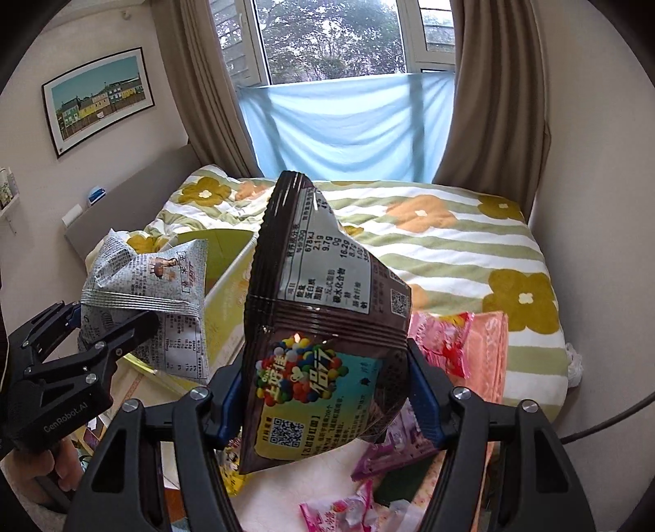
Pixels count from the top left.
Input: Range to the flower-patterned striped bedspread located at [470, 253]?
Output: 27.8 in
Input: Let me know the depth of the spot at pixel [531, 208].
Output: 35.0 in
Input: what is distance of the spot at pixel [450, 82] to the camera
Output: 34.4 in
